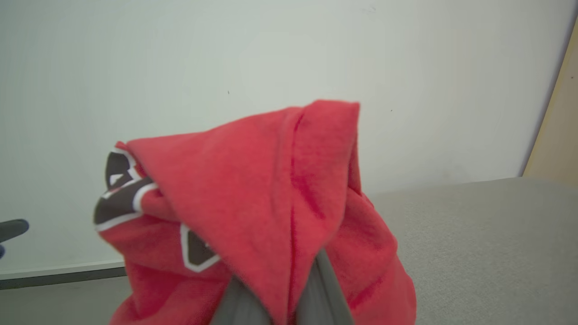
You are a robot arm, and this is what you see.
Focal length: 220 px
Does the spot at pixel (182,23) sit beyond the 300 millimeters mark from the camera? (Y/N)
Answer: Y
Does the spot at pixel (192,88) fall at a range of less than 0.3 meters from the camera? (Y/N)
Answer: N
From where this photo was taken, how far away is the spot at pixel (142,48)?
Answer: about 54.2 centimeters
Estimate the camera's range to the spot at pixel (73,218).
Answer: about 64.4 centimeters
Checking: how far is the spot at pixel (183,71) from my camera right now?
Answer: about 58.1 centimeters
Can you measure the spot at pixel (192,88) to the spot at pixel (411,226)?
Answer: about 62.5 centimeters
